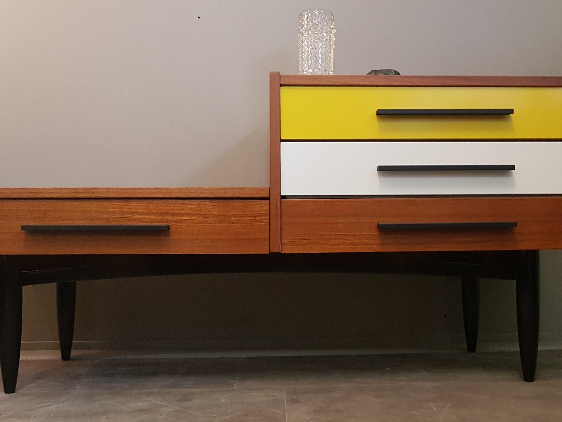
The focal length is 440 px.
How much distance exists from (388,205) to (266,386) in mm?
499

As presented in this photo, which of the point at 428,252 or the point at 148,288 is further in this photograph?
the point at 148,288

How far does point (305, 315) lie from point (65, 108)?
0.98 metres

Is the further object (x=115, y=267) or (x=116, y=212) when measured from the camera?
(x=115, y=267)

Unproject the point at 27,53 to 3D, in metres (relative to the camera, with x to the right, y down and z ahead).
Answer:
(-0.79, -0.49, 1.36)

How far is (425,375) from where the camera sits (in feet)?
3.61

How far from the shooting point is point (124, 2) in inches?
54.2

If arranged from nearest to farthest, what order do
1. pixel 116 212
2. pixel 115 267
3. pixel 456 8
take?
pixel 116 212 → pixel 115 267 → pixel 456 8

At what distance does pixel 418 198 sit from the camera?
2.97ft

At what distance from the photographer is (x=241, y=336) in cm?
134

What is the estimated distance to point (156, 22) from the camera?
4.52 ft

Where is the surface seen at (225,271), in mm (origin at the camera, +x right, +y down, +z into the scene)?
(-135, 147, 1064)

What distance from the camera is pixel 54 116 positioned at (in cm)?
135

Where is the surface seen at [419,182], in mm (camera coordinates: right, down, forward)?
(281, -58, 908)

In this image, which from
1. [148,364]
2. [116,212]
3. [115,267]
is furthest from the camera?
[148,364]

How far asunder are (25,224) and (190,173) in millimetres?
559

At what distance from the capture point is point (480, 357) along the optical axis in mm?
1270

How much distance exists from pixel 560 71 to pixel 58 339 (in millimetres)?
1779

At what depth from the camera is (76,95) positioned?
53.3 inches

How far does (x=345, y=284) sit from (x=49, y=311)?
0.91 meters

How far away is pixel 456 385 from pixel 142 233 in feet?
2.57

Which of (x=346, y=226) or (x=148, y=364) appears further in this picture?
(x=148, y=364)

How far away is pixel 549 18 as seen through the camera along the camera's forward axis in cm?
145
